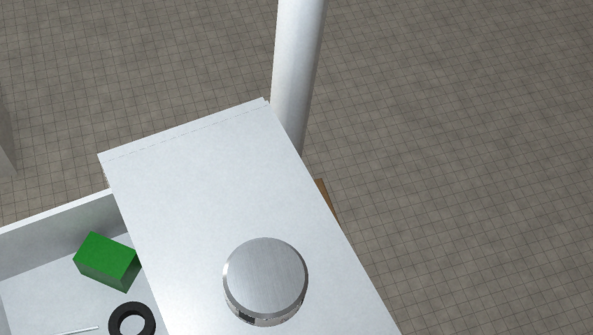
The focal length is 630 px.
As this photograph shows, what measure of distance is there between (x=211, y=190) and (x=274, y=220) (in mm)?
78

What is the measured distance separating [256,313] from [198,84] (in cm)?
203.7

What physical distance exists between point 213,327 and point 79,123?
1.959 metres

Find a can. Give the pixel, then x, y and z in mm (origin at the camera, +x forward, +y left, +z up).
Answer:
(265,281), at (614, 30, -112)

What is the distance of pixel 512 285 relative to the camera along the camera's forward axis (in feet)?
7.246

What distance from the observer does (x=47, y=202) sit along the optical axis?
2.228m

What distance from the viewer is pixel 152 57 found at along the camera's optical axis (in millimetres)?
2596

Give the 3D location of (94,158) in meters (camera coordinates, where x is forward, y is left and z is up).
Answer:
(2.333, 0.751, 0.035)

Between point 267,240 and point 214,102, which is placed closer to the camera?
point 267,240

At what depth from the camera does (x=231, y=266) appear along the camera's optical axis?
62.0 cm

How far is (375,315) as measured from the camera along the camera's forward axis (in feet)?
2.107

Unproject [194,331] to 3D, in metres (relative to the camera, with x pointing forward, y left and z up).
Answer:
(0.619, 0.101, -0.162)

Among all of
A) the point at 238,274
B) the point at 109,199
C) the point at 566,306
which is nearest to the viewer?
the point at 238,274

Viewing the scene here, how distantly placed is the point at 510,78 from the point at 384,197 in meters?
0.842

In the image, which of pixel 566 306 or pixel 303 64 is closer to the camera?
pixel 303 64

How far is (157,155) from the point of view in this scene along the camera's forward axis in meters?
0.718

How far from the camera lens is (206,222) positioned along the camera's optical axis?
680mm

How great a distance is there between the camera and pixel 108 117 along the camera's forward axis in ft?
7.970

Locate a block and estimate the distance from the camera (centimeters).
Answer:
[108,262], 75.5 centimeters
